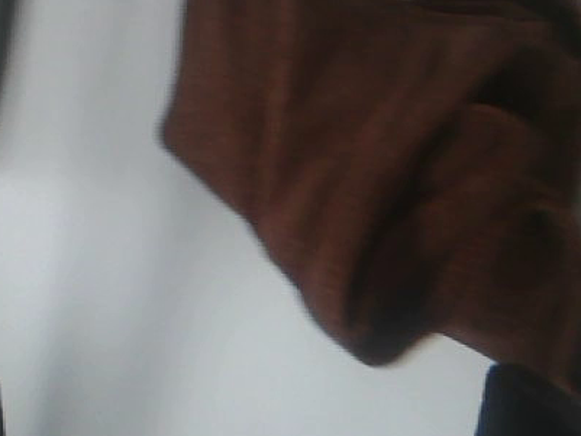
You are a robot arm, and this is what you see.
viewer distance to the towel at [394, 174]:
190 millimeters
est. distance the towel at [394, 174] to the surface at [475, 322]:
43 millimeters
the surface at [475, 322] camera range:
190 millimeters
